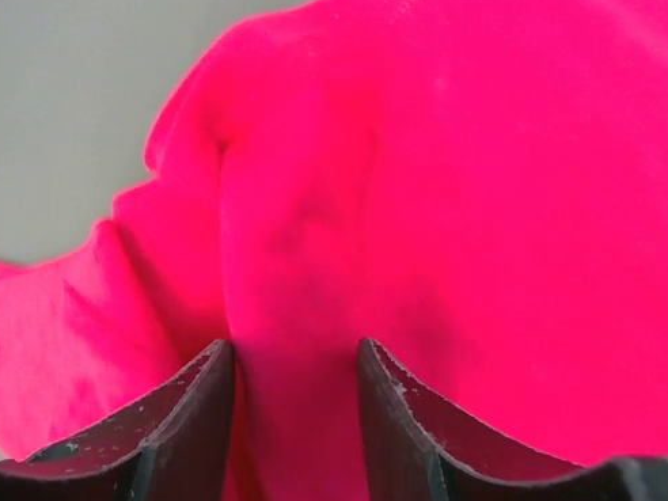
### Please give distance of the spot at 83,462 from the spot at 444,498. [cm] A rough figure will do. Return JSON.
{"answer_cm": 4}

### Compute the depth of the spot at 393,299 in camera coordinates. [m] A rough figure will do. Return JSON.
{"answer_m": 0.16}

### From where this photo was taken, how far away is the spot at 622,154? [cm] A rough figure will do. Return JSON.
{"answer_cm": 15}

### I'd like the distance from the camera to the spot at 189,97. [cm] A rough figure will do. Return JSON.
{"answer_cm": 16}

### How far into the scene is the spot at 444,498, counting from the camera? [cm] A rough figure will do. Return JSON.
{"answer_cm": 6}

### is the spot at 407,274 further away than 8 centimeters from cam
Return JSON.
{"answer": true}

